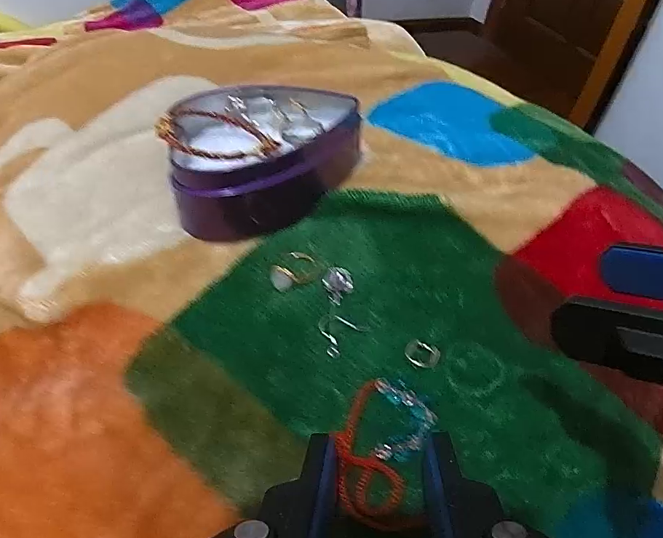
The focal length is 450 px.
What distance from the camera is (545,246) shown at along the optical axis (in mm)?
189

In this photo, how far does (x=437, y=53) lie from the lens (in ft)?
5.738

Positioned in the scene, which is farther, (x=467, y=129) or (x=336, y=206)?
(x=467, y=129)

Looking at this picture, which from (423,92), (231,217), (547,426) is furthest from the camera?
(423,92)

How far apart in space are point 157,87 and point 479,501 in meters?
0.300

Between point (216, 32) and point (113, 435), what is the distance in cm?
33.9

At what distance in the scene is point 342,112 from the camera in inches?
8.50

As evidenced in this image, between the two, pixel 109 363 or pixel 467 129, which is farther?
pixel 467 129

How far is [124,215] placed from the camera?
0.203 m

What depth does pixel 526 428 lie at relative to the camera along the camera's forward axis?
0.428ft

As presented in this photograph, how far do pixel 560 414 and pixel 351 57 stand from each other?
300mm

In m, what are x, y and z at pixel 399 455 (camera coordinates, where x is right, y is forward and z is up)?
(0.020, 0.125, -0.056)

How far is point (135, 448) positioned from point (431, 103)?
0.267 meters

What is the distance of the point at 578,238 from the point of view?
192 mm

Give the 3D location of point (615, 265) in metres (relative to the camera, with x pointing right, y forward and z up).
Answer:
(0.097, 0.132, 0.004)

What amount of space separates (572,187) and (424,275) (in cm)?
11.6

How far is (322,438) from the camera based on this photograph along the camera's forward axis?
10.9cm

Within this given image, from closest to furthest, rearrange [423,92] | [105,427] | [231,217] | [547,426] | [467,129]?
1. [105,427]
2. [547,426]
3. [231,217]
4. [467,129]
5. [423,92]

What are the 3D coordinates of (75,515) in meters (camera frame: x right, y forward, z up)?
(-0.067, 0.087, -0.058)

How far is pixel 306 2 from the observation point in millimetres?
601

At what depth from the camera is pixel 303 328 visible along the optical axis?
0.160m

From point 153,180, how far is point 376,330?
148 millimetres

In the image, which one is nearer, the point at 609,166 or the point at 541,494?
the point at 541,494
